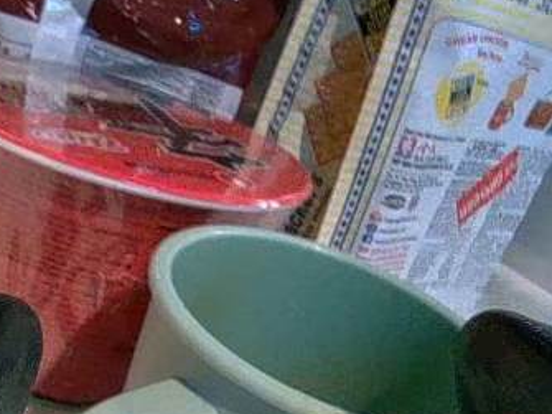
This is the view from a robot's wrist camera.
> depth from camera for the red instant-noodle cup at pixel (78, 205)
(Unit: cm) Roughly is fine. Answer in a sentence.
The estimated depth of the red instant-noodle cup at pixel (78, 205) from the camera is 17 cm.
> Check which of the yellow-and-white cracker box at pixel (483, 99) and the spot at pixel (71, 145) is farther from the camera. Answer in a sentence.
Between the yellow-and-white cracker box at pixel (483, 99) and the spot at pixel (71, 145), the more distant from the lens is the yellow-and-white cracker box at pixel (483, 99).
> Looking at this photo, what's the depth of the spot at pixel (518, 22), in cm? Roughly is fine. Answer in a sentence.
Looking through the camera, the spot at pixel (518, 22) is about 28 cm away.
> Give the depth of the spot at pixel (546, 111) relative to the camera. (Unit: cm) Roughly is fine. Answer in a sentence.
Looking through the camera, the spot at pixel (546, 111) is about 33 cm away.
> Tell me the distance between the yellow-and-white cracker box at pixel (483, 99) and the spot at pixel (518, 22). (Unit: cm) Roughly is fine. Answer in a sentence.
Going straight from the yellow-and-white cracker box at pixel (483, 99) to the spot at pixel (518, 22) covers 3 cm.
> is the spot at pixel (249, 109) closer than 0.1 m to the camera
No
